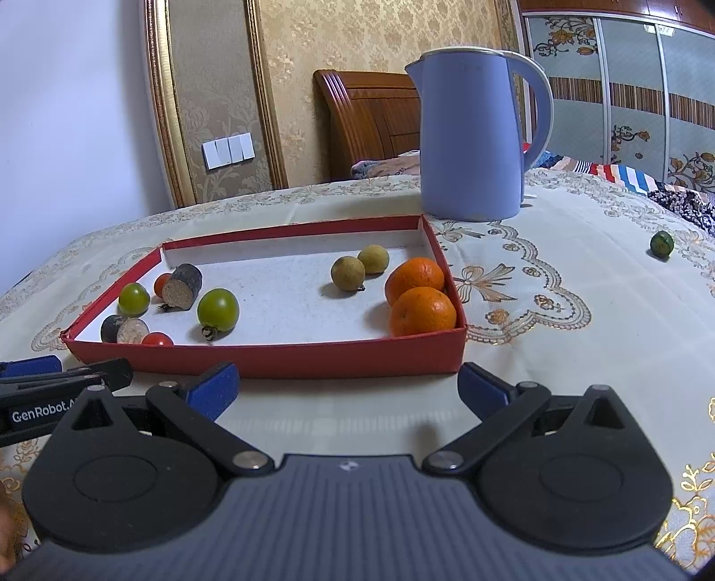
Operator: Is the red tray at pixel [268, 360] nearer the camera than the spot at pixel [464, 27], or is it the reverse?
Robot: the red tray at pixel [268, 360]
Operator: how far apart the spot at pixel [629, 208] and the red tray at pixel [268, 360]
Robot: 59.2 centimeters
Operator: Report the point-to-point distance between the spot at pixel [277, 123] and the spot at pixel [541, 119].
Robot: 92.6 centimeters
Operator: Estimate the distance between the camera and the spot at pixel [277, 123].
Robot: 105.8 centimeters
